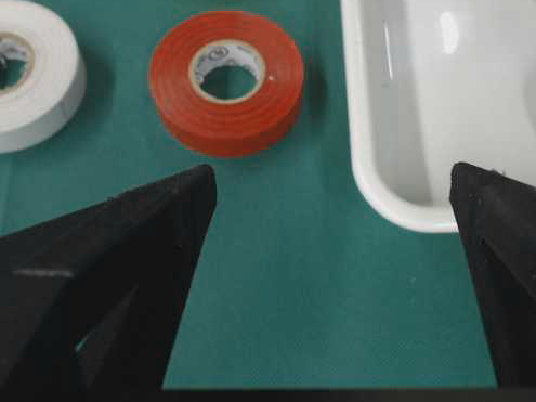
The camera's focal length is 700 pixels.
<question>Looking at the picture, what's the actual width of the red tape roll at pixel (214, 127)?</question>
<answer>0.070 metres</answer>
